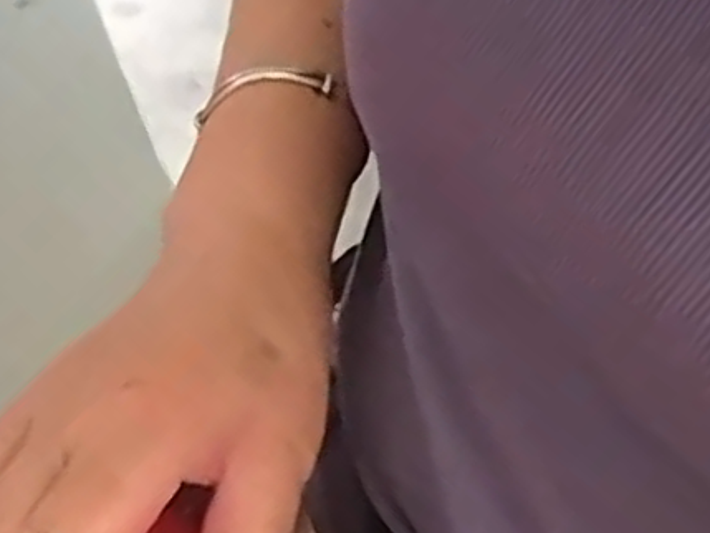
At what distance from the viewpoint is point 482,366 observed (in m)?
0.25

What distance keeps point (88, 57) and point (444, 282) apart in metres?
0.26

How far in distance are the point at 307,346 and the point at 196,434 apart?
0.04 meters

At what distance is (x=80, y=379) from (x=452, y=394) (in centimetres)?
9.6

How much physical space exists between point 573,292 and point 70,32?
0.29 meters

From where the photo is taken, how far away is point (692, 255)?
24.1cm

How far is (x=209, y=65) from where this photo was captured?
1.72 meters

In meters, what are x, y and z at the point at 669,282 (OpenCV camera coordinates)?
(0.070, 0.003, 0.242)

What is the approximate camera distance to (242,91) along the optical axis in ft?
1.02

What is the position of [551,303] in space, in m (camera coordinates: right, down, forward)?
(0.045, 0.008, 0.248)

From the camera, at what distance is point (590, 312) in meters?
0.25

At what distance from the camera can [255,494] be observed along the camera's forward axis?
25.3 centimetres

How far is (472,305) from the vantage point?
251 mm

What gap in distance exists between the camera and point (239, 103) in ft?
1.01

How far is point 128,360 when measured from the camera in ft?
0.81

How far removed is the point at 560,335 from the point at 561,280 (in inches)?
0.52

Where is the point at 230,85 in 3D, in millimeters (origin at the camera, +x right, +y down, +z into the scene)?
(-42, -61, 315)

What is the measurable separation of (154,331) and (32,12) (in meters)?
0.26
